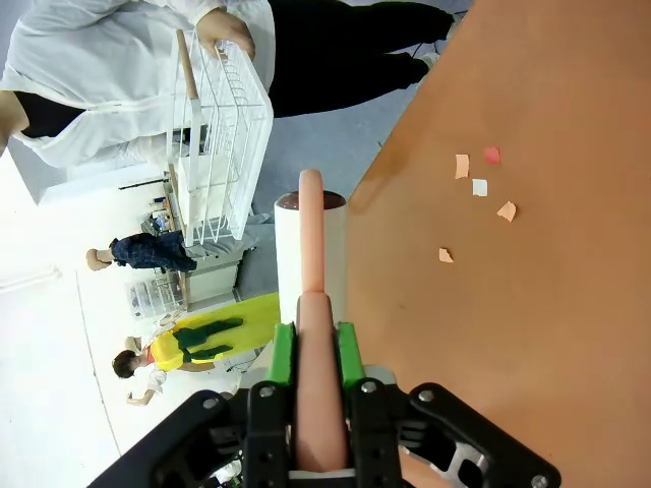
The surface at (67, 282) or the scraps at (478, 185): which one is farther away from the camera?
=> surface at (67, 282)
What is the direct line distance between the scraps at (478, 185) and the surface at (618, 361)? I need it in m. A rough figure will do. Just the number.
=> 0.26
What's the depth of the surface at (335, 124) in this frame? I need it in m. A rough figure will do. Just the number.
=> 2.02
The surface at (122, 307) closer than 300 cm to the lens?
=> nope
